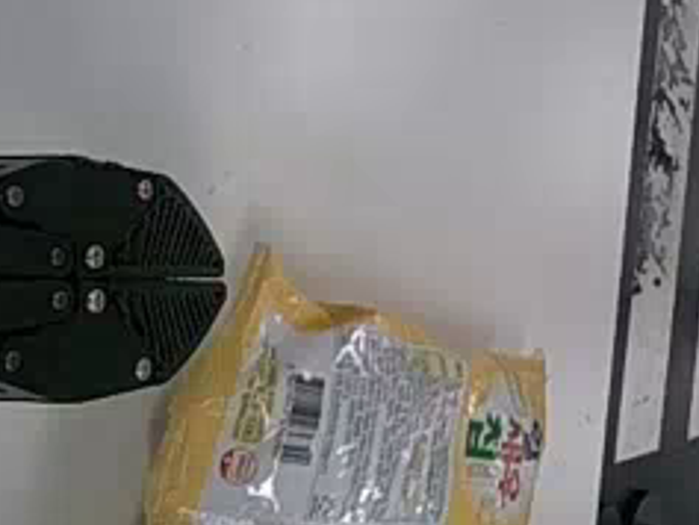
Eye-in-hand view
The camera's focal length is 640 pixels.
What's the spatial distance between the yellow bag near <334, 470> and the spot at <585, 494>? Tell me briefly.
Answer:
approx 34.4 centimetres
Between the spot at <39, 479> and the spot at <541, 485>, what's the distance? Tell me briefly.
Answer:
roughly 34.5 centimetres
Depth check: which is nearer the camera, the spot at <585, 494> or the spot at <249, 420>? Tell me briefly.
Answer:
The spot at <249, 420> is the nearer one.
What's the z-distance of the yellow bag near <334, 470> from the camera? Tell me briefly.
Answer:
Somewhere near 24.8 centimetres.
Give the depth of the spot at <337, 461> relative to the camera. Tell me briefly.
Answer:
Somewhere near 24.9 centimetres.
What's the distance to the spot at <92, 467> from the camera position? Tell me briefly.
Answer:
The depth is 24.7 centimetres.
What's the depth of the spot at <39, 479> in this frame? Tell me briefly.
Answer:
Around 23.6 centimetres.
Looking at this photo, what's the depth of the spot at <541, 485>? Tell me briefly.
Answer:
Roughly 45.7 centimetres.
